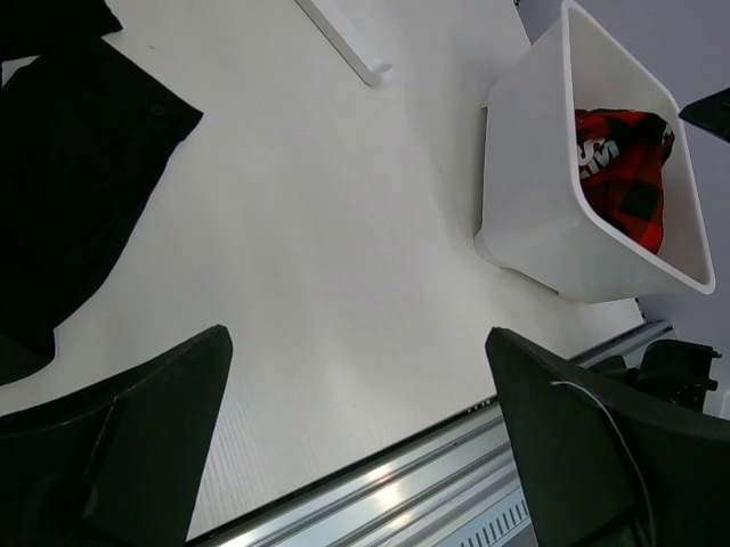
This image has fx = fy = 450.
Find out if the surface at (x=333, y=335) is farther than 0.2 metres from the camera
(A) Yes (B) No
A
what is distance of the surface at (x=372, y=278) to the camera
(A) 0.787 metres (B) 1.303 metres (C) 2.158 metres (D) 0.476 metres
D
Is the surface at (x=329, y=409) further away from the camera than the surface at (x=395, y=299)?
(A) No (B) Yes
A
